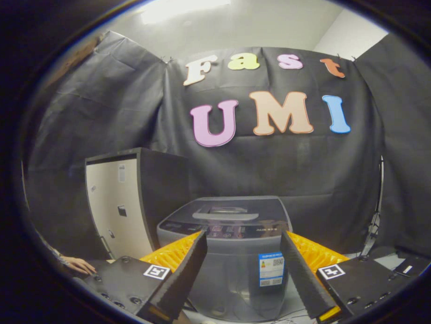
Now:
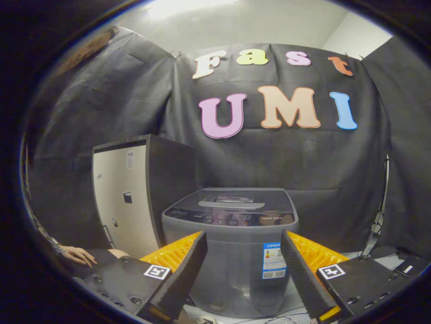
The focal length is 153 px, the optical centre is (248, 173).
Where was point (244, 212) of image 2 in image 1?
[238, 224]
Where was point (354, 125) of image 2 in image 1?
[347, 128]
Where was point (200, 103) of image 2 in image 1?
[192, 111]
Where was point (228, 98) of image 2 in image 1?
[219, 105]
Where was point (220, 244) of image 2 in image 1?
[216, 255]
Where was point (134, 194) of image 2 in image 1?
[127, 208]
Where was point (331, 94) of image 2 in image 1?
[323, 97]
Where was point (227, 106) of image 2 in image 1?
[219, 113]
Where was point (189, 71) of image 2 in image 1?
[180, 77]
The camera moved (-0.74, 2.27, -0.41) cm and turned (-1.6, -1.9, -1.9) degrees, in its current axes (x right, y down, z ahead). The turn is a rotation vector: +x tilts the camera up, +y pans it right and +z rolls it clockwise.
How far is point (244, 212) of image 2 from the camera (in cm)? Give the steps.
Same point in image 1: (238, 224)
Lens distortion: too large to triangulate
Depth ≈ 39.2 cm
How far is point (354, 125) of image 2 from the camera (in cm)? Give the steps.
Same point in image 1: (347, 128)
Lens distortion: too large to triangulate
Depth ≈ 70.6 cm
